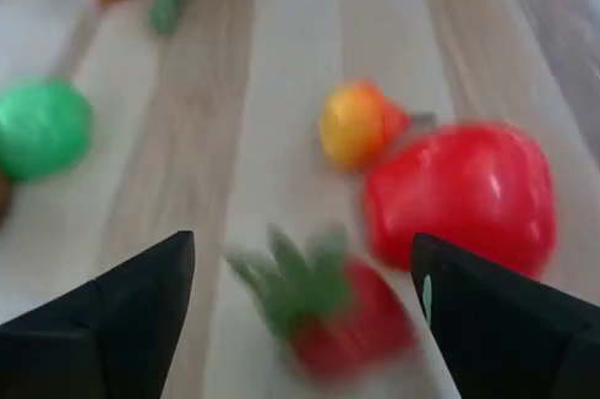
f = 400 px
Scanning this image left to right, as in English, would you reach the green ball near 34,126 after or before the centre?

Before

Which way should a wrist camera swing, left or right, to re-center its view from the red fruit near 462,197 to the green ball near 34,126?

Left

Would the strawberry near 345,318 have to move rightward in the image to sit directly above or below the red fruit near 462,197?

Yes

